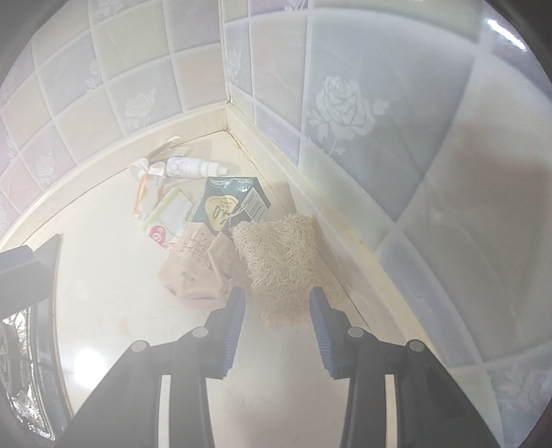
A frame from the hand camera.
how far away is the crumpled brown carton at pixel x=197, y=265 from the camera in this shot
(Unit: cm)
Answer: around 13.8 cm
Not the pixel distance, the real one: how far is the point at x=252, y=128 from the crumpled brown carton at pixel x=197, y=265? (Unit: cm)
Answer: around 17.0 cm
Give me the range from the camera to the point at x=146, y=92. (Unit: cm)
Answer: around 19.7 cm
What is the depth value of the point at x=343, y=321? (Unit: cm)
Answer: around 8.9 cm
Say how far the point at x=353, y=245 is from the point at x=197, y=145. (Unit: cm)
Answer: around 25.7 cm
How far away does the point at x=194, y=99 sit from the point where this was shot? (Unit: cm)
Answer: around 24.3 cm
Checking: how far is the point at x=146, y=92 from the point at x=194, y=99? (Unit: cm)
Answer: around 7.3 cm
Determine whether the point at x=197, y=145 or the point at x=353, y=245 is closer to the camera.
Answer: the point at x=353, y=245
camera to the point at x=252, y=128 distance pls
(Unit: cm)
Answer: around 22.2 cm
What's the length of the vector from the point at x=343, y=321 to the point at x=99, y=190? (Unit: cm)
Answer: around 36.0 cm
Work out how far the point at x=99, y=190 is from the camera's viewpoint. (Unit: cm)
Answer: around 23.8 cm
